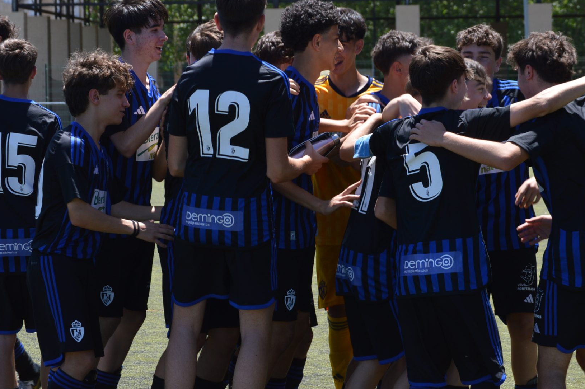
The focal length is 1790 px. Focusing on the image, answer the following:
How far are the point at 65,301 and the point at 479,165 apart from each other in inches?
74.7

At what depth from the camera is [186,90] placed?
774 centimetres

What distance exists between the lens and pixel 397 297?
24.4 ft

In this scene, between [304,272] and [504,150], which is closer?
[504,150]

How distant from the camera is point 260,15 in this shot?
7.83 m

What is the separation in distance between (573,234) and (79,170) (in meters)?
2.16

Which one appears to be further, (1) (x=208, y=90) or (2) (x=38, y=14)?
(2) (x=38, y=14)

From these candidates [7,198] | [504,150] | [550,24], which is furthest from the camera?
[550,24]

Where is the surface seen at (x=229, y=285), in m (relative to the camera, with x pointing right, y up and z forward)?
(-0.28, -0.41, 7.99)

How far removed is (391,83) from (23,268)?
2.17 meters

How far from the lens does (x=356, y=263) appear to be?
807cm

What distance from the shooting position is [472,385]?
7272 millimetres

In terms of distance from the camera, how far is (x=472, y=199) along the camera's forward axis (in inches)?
289

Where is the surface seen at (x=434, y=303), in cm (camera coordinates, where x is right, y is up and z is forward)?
(58, -45, 729)

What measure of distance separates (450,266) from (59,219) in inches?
73.7

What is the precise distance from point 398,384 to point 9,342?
199 centimetres

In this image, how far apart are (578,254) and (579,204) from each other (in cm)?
23

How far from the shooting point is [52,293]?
787 cm

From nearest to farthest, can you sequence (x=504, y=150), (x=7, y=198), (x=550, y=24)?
1. (x=504, y=150)
2. (x=7, y=198)
3. (x=550, y=24)

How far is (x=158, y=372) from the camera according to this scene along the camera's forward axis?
859 cm

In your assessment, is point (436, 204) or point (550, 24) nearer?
point (436, 204)

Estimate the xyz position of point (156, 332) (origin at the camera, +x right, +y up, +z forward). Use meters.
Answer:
(-1.06, -1.08, 14.03)

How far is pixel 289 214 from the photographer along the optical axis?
8.56m
